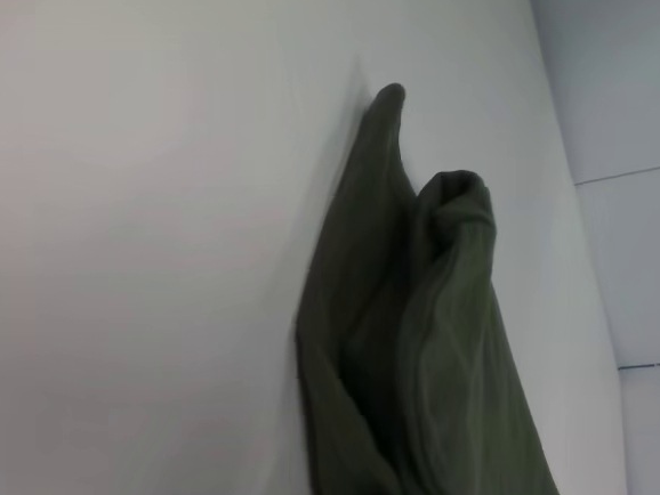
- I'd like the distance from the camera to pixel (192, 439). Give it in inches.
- About 5.7 inches.
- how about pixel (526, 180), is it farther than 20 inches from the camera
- Yes.
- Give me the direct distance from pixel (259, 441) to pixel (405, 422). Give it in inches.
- About 1.9 inches.
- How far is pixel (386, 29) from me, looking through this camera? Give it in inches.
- About 12.5 inches.
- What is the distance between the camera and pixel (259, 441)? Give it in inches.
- About 6.6 inches.
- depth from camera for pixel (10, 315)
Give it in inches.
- About 4.3 inches.
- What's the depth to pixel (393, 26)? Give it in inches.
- About 12.9 inches.
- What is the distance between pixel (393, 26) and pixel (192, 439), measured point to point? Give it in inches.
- About 9.4 inches.
